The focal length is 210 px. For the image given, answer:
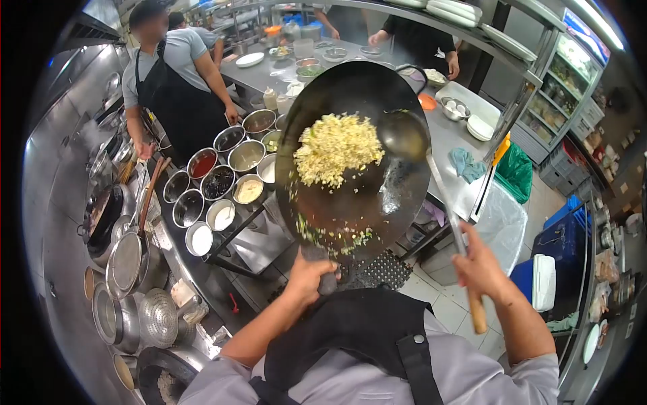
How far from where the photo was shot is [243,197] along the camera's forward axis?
2.224ft

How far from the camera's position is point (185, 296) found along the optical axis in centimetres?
48.1

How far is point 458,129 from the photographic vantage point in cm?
86.5

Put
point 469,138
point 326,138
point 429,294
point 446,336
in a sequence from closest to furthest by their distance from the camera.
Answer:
point 446,336 < point 326,138 < point 469,138 < point 429,294

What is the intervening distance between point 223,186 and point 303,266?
52.0 cm

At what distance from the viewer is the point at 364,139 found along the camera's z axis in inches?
18.34

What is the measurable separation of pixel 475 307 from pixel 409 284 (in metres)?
1.161

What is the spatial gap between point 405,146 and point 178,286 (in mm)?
821

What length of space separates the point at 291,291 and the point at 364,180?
32.8 centimetres

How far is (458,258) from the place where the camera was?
0.307 meters

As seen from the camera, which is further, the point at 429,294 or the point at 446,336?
the point at 429,294

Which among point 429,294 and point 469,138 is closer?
point 469,138

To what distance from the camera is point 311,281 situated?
35.4 centimetres

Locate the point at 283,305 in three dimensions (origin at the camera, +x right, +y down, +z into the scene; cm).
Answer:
(-10.5, 18.9, 32.4)

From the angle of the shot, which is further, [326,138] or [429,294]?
[429,294]

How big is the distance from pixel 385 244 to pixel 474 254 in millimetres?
285

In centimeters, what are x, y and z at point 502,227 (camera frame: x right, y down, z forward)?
(95.0, 16.6, 95.8)

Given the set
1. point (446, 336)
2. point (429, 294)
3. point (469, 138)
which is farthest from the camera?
point (429, 294)

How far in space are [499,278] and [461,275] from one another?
0.240 feet

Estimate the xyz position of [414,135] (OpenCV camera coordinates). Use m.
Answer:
(0.170, -0.148, 0.453)

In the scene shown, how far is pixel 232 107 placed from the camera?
1.021m

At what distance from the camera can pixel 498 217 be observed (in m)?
0.956

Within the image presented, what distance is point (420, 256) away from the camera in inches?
51.60
